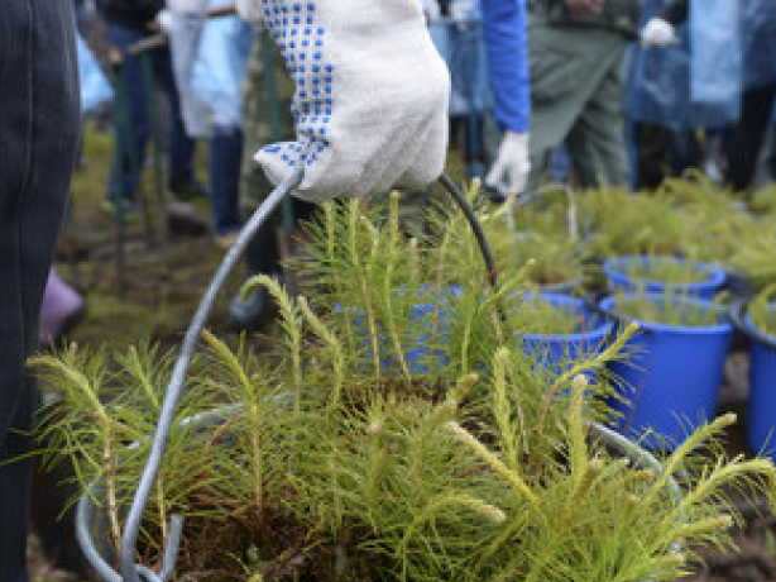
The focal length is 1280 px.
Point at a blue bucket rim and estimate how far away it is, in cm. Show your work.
Position in the image: (672, 327)
Edge pixels: (600, 300), (732, 325)
Size in pixels = √((732 - 600)² + (325 - 300)²) = 134 px
Actual size ≈ 27.8 cm
Distance from the camera = focal length · actual size / size in pixels = 1280 · 27.8 / 134 = 265.6 cm
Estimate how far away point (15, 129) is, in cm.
163.6
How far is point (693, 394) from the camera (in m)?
2.63
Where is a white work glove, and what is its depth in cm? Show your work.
Position in the image: (511, 163)
Edge pixels: (502, 194), (518, 132)
Size in pixels = √((518 - 502)² + (194 - 132)²) = 64 px
Actual size ≈ 14.9 cm
Distance from the camera = focal length · actual size / size in pixels = 1280 · 14.9 / 64 = 298.0 cm
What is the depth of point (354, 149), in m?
1.58
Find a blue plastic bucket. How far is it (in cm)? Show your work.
Position in the image: (669, 376)
Edge pixels: (650, 447), (690, 297)
Size in pixels = √((690 - 650)² + (447 - 297)²) = 155 px
Actual size ≈ 31.7 cm
Distance from the camera = focal length · actual size / size in pixels = 1280 · 31.7 / 155 = 261.8 cm
